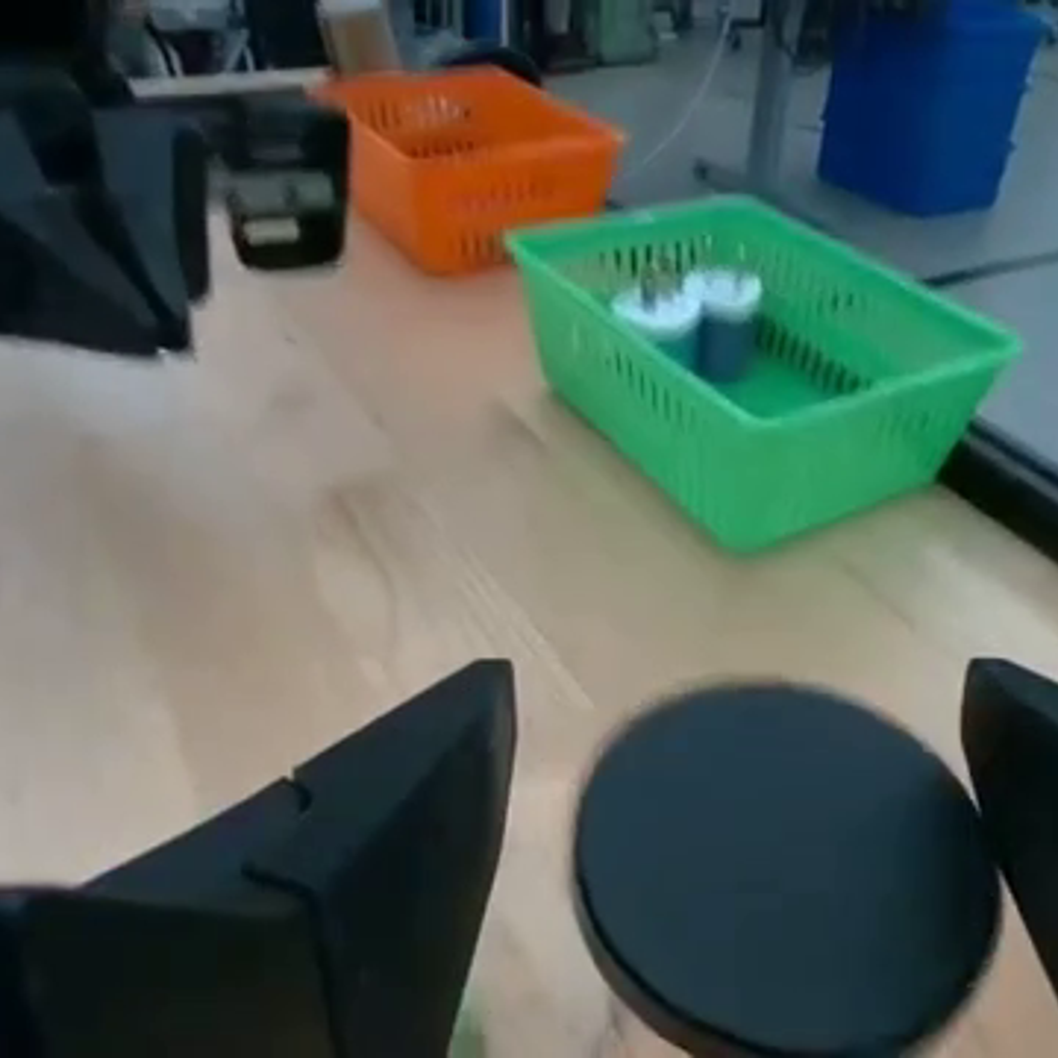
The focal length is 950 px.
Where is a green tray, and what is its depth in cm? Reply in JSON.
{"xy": [780, 451], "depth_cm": 27.1}
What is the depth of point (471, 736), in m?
0.087
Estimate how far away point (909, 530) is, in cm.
31.8
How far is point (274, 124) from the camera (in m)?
0.287
